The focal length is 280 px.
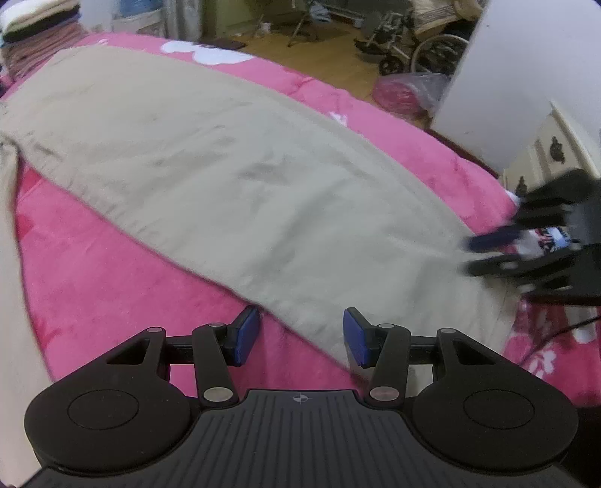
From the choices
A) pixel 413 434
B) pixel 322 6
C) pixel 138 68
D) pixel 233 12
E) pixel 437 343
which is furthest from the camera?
pixel 322 6

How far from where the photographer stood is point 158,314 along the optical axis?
0.492 ft

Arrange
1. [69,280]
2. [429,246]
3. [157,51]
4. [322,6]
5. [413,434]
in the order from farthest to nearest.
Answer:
[322,6]
[157,51]
[429,246]
[69,280]
[413,434]

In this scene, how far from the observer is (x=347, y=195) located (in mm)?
208

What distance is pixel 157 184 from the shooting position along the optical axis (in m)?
0.187

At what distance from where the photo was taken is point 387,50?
1.341m

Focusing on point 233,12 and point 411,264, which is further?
point 233,12

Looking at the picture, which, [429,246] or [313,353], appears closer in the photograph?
[313,353]

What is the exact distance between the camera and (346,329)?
0.456ft

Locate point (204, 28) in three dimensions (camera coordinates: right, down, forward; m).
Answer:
(-0.648, -1.445, 1.344)

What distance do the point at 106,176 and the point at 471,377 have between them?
0.256m

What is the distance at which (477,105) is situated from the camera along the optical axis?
3.034ft

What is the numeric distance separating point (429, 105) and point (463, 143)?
0.796ft

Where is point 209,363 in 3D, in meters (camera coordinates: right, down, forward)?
(-0.029, 0.036, 0.079)

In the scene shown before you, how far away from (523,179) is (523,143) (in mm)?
533

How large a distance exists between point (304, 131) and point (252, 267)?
0.138 meters

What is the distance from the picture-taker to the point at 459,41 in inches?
34.69

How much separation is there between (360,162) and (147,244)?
0.178 metres

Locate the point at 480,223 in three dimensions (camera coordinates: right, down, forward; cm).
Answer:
(17.0, -2.3, 22.9)

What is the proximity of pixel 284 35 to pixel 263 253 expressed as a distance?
219.1 cm

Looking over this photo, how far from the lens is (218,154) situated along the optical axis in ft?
0.680

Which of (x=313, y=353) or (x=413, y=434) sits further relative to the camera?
(x=313, y=353)

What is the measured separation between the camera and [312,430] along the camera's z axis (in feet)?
0.162
